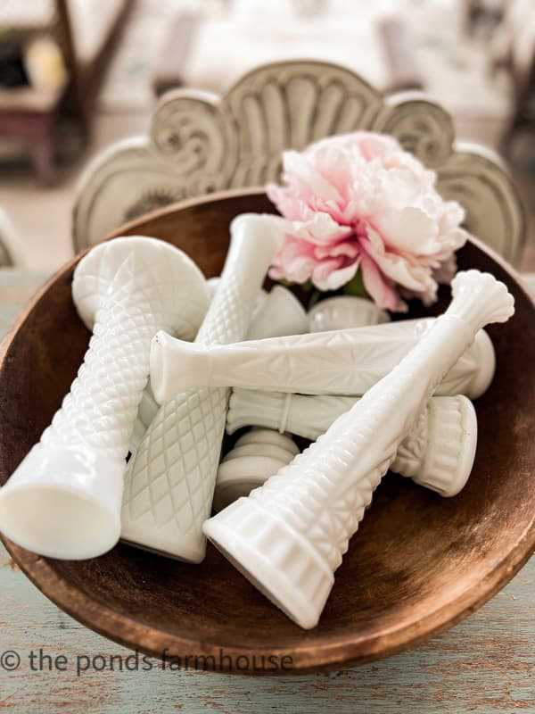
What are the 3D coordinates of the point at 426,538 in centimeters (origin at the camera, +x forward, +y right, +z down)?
(41, 10, 11)

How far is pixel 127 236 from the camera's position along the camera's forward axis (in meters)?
0.55

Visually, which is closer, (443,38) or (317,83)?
(317,83)

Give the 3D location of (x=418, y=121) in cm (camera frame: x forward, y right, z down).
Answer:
(79, 18, -29)

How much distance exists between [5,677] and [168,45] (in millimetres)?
1932

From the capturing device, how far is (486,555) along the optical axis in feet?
1.18

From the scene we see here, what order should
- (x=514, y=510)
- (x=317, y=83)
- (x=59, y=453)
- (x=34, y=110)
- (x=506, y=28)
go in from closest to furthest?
(x=59, y=453) < (x=514, y=510) < (x=317, y=83) < (x=34, y=110) < (x=506, y=28)

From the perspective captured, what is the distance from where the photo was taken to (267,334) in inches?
19.4

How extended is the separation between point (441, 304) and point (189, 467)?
0.91 feet

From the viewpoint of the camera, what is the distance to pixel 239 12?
8.18ft

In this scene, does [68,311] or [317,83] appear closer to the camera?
[68,311]

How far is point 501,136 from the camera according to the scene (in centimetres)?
225

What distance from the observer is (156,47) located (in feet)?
9.57

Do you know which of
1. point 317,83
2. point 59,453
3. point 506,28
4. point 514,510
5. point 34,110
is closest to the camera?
point 59,453

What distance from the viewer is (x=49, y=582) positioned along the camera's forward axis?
12.7 inches

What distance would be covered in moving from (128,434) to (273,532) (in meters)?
0.11

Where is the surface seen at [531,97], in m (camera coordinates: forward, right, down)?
(2.04, 0.84, -0.82)

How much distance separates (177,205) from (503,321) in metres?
0.30

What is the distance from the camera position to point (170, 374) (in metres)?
0.38

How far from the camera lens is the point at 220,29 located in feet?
6.84

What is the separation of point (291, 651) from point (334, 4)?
3.57 m

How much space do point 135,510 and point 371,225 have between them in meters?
0.27

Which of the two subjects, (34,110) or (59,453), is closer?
(59,453)
